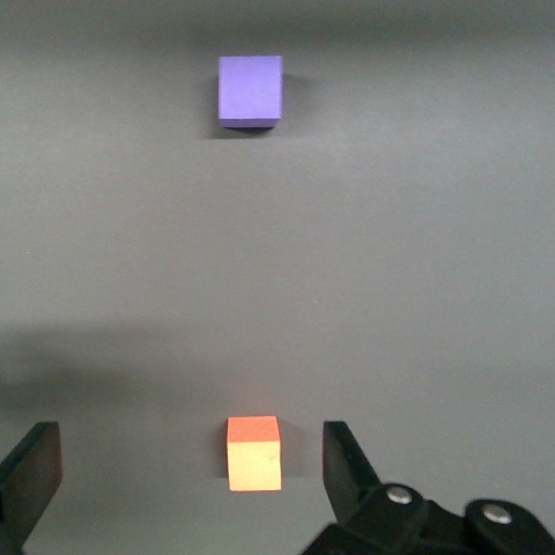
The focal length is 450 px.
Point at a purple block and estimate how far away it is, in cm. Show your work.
Location: (249, 78)
Opposite edges: (219, 91), (281, 91)
Size in pixels = 281 - 219 = 62 px
True size: about 6.2 cm
Distance = focal length * true size / size in pixels = 450 * 6.2 / 62 = 45.0 cm
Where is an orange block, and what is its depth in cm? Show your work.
Location: (253, 442)
Opposite edges: (254, 416), (254, 490)
Size in pixels = 490 - 416 = 74 px
True size: about 8.4 cm
Distance = focal length * true size / size in pixels = 450 * 8.4 / 74 = 51.1 cm
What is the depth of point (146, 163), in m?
0.523
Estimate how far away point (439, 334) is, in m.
0.540
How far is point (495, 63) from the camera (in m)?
0.484
